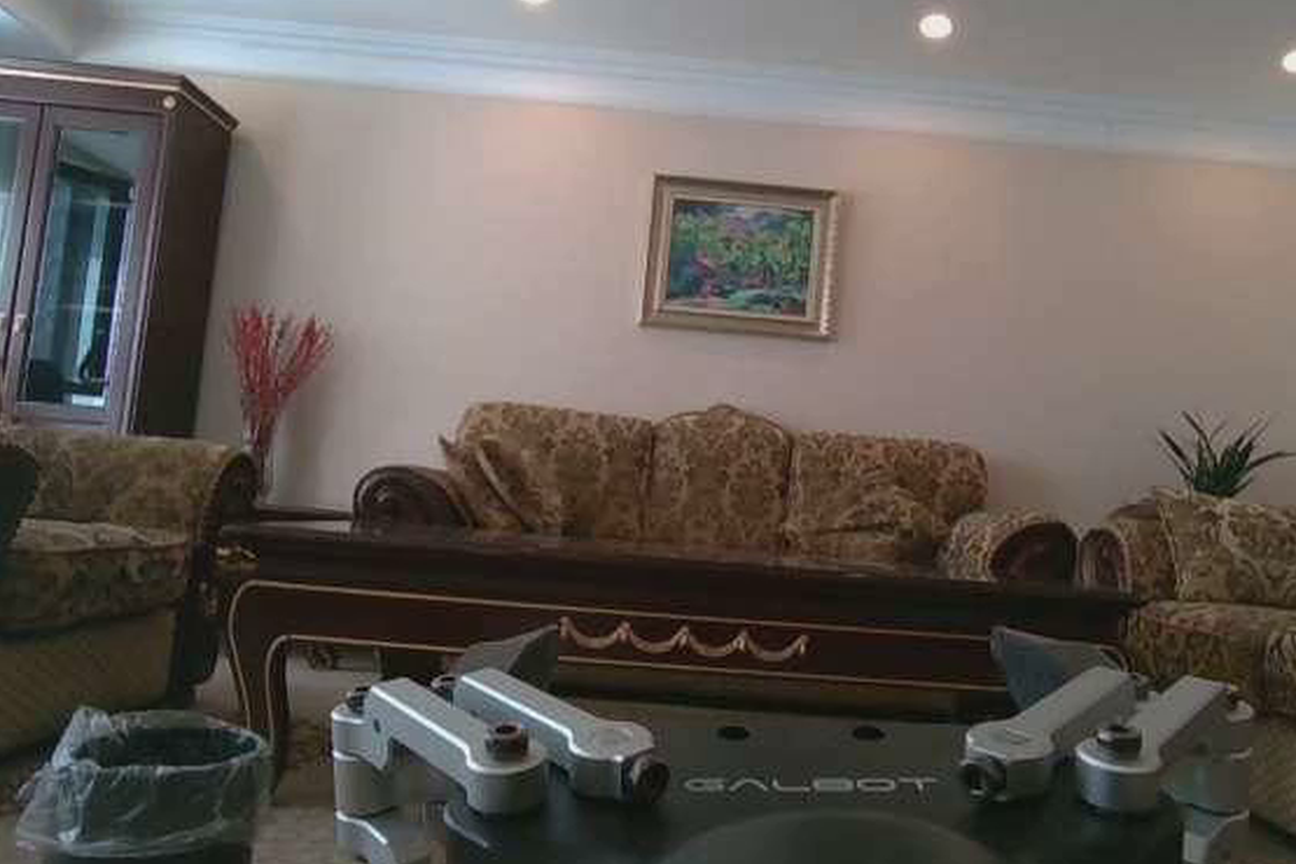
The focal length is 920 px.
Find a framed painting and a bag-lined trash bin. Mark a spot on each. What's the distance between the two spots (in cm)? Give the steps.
Framed painting: at (741, 255), depth ~ 376.0 cm
Bag-lined trash bin: at (145, 802), depth ~ 98.8 cm
Offset across the image ~ 132.6 cm
Depth offset = 376.0 - 98.8 = 277.2 cm
Straight-line distance = sqrt(offset across the image**2 + depth offset**2) = sqrt(132.6**2 + 277.2**2) = 307.3 cm
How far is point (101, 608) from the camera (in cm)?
180.5
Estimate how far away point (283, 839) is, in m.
1.478
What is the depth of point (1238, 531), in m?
2.368
